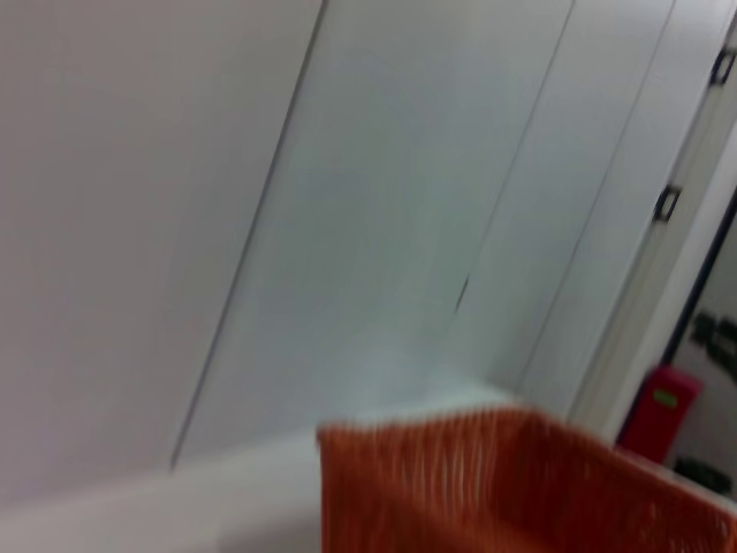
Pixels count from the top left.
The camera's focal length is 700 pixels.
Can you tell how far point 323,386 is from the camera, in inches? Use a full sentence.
Point 323,386 sits 24.1 inches from the camera.
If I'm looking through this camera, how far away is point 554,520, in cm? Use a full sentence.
The range from the camera to point 554,520 is 56.5 centimetres.
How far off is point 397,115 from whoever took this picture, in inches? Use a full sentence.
The estimated depth of point 397,115 from the camera is 21.0 inches.
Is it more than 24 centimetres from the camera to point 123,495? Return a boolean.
True
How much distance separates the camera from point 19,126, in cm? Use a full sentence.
Point 19,126 lies at roughly 30.8 centimetres from the camera.
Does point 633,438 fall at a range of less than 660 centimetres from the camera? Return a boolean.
True
